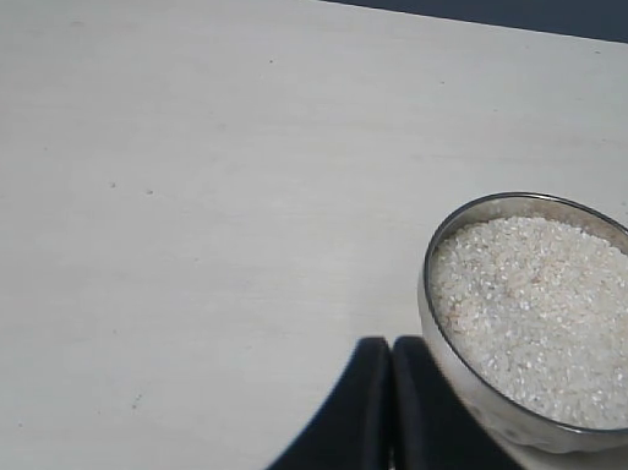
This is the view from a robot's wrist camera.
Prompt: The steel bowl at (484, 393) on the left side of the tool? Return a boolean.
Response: false

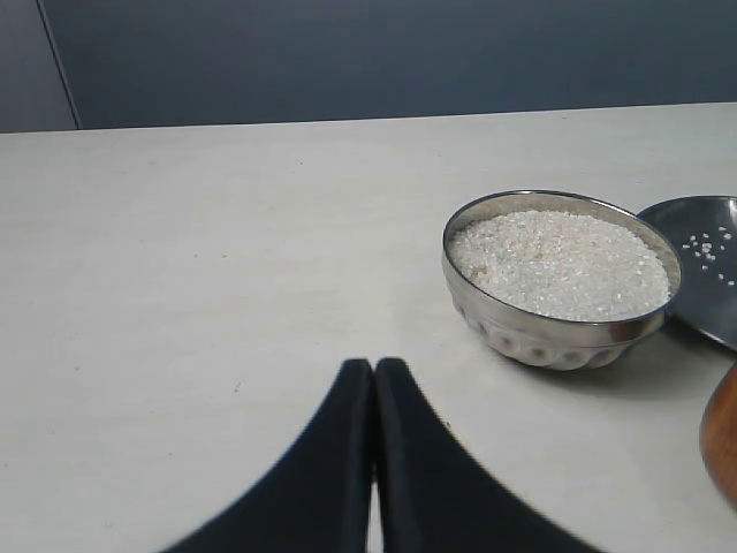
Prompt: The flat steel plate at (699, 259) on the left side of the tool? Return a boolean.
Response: false

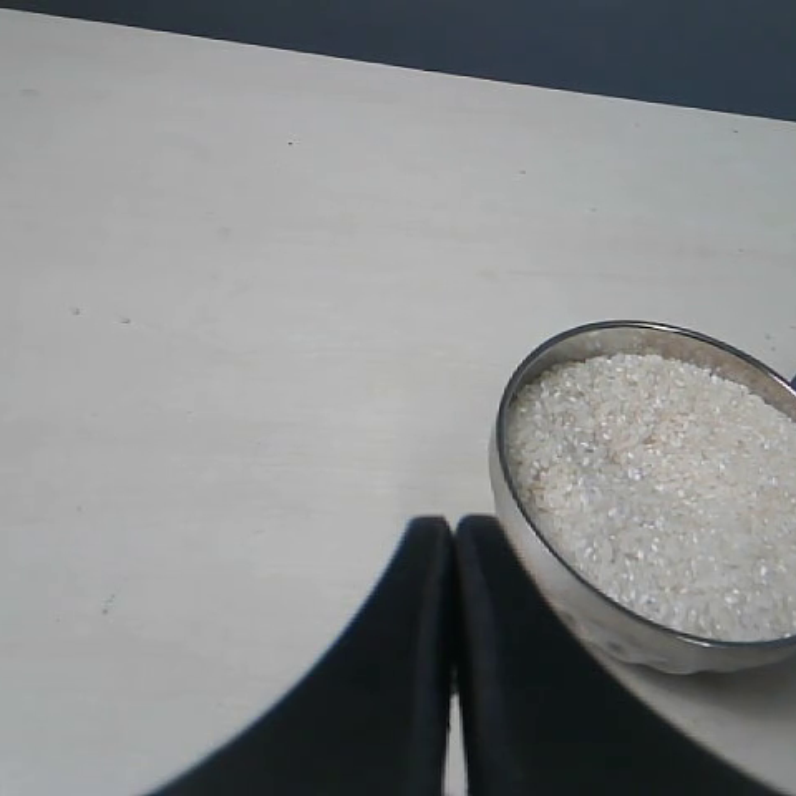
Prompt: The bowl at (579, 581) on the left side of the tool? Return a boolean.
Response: false

